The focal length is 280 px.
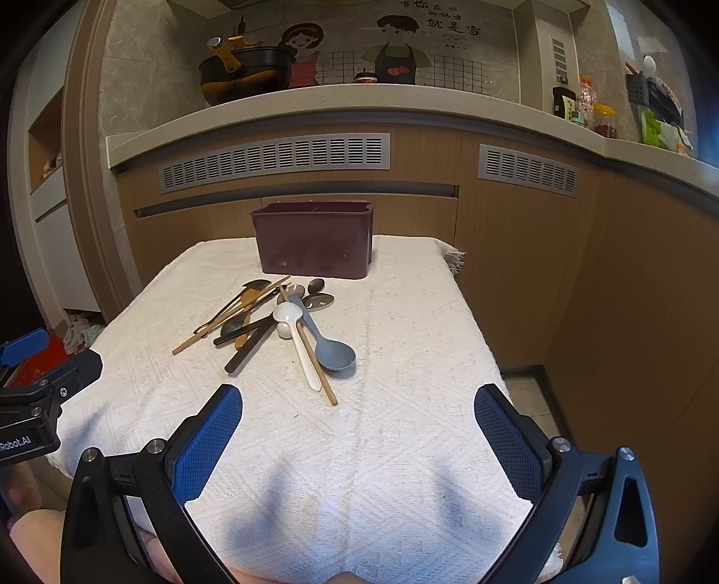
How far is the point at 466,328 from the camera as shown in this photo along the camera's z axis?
1.030 ft

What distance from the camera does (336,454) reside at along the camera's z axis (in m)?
0.186

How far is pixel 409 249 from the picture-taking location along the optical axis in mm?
525

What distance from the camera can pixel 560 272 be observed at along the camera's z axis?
0.603 m

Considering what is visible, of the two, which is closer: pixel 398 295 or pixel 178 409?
pixel 178 409

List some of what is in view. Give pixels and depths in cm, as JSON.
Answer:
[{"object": "floor", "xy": [530, 395], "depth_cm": 78.5}, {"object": "grey-blue spoon", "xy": [335, 352], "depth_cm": 27.1}, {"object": "table", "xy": [404, 426], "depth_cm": 20.7}]

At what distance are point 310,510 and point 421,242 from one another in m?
0.521

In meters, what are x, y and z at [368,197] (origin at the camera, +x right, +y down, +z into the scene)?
(0.022, -0.229, 0.558)

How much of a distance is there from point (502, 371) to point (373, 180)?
71.3 centimetres

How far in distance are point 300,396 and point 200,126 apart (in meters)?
0.611

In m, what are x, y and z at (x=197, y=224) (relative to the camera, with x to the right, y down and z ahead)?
(-0.413, -0.207, 0.606)

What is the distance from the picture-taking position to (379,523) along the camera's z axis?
0.455ft

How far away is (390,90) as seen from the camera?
411 millimetres

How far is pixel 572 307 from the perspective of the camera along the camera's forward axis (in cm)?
62.9

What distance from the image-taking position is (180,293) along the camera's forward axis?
1.287 ft

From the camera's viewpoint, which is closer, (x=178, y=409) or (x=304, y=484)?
(x=304, y=484)

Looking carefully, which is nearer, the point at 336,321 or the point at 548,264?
the point at 336,321

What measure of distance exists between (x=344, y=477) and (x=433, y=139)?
1.903 ft
